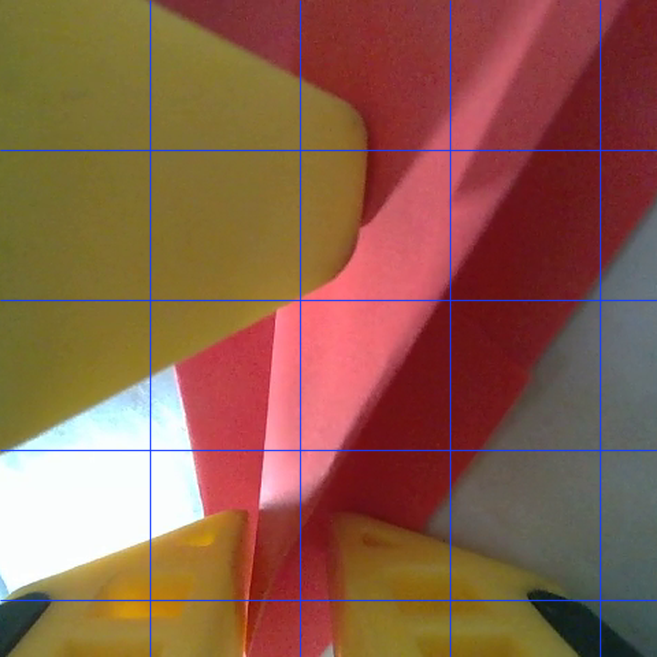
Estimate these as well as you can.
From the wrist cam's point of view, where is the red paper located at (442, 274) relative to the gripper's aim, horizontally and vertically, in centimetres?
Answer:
1.7 centimeters to the right, 5.1 centimeters up
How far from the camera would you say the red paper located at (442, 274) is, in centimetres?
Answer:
Approximately 6.4 centimeters
